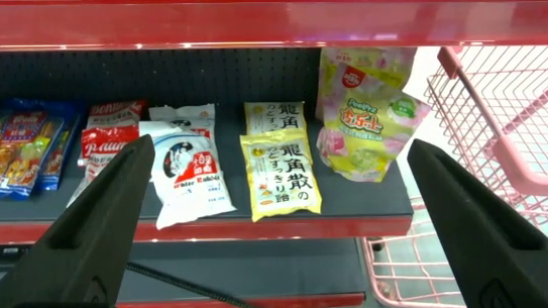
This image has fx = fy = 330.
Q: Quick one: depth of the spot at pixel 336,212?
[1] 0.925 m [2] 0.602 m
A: [2] 0.602 m
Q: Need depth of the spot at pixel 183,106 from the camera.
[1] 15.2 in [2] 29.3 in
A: [2] 29.3 in
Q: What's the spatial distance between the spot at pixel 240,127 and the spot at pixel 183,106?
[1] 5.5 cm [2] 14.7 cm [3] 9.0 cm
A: [2] 14.7 cm
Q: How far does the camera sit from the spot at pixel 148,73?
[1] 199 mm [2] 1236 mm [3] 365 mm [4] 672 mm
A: [4] 672 mm
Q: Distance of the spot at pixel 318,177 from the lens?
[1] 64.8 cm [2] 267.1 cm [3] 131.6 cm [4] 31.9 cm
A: [1] 64.8 cm
